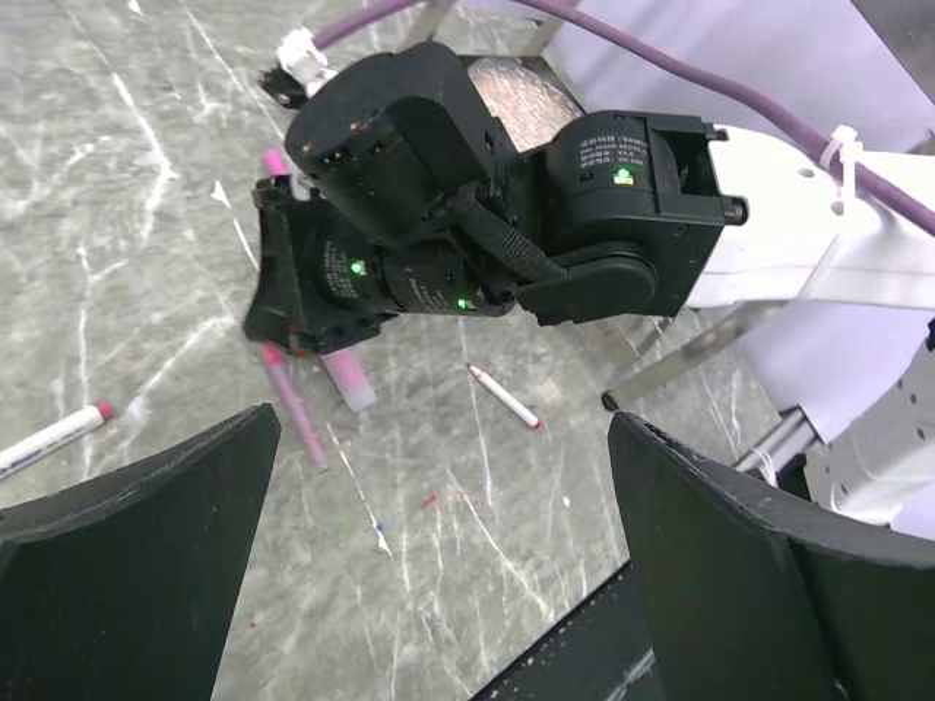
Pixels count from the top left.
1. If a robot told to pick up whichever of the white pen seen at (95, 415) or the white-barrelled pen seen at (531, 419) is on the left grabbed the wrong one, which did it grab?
the white-barrelled pen
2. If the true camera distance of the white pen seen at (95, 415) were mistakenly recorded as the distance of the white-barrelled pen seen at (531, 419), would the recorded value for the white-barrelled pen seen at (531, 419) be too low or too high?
too low
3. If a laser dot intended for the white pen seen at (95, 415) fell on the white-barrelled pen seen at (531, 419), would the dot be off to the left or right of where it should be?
right
